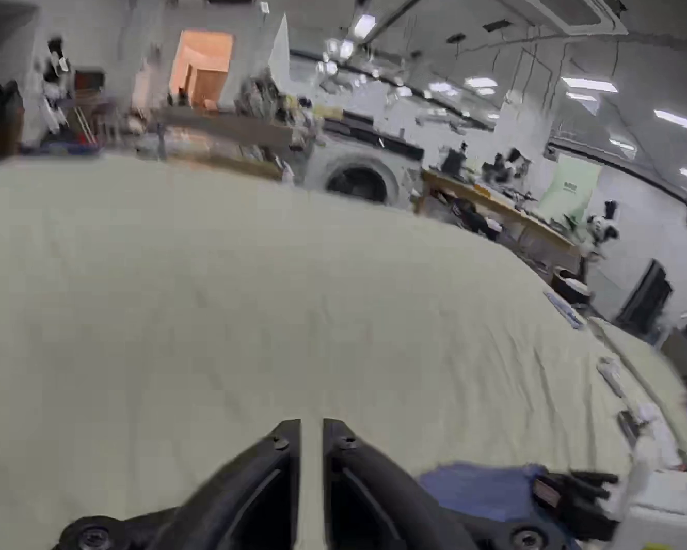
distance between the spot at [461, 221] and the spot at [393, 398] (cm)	473
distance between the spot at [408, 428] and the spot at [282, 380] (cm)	14
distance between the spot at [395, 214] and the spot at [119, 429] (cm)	102
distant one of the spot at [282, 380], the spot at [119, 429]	spot at [282, 380]
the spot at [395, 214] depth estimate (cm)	105
